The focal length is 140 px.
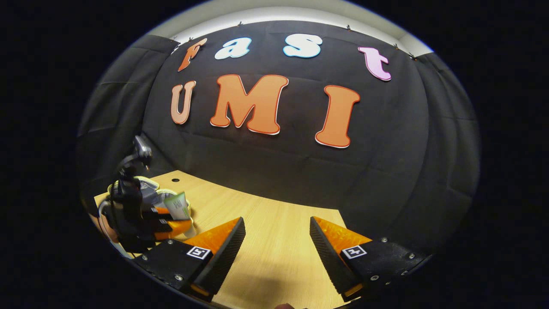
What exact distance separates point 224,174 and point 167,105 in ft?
2.306

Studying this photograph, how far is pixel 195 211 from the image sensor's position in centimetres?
46.8

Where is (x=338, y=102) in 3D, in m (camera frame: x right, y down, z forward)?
(0.259, -0.270, 0.505)

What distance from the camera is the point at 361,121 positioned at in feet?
1.660

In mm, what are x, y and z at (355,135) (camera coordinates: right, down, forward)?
(340, -116, 529)

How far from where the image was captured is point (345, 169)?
57.8 centimetres

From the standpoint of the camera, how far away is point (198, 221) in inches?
16.32

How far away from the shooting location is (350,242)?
0.081 m

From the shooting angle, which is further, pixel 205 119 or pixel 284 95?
pixel 205 119

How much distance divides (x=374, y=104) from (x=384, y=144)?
0.709 feet

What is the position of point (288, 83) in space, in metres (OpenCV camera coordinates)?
(0.050, -0.372, 0.517)

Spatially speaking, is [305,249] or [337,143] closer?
[305,249]

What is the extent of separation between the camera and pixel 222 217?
18.95 inches

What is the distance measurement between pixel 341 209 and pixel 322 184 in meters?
0.215

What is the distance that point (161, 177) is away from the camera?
0.623 metres

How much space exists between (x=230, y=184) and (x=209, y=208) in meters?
0.225

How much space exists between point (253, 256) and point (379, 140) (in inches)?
28.45

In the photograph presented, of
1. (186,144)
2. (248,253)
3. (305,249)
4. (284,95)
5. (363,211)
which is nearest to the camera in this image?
(248,253)

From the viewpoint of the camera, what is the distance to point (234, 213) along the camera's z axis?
52.5 cm

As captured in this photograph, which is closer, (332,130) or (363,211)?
(332,130)

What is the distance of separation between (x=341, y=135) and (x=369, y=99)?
252 mm

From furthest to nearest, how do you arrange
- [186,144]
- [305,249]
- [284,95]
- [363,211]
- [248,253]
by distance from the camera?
[186,144], [363,211], [284,95], [305,249], [248,253]

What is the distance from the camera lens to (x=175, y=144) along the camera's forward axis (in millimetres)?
726
